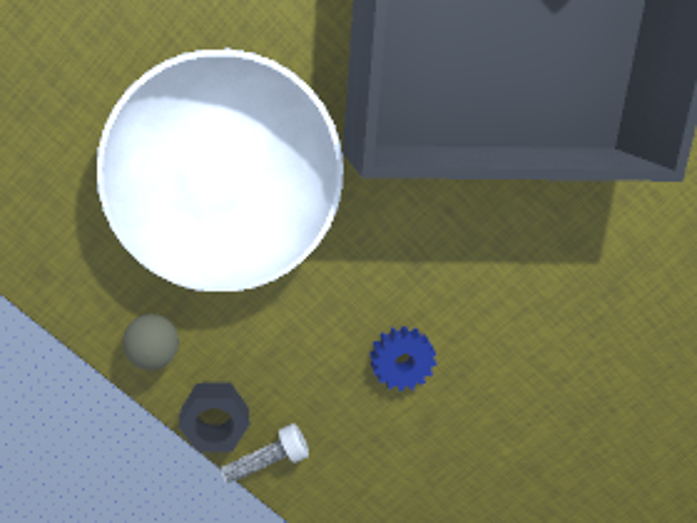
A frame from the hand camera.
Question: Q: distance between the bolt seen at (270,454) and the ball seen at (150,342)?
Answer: The distance is about 11.5 centimetres.

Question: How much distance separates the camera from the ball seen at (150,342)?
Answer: 40.4 centimetres or so.

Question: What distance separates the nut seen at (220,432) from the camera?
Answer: Looks like 45.6 centimetres.

